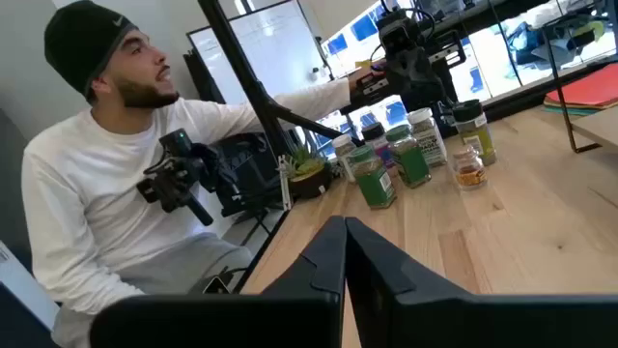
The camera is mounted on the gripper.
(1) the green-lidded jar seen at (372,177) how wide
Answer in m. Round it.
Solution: 0.05 meters
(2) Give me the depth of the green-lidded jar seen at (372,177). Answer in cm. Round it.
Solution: 52 centimeters
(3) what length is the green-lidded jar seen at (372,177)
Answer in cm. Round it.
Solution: 11 centimeters
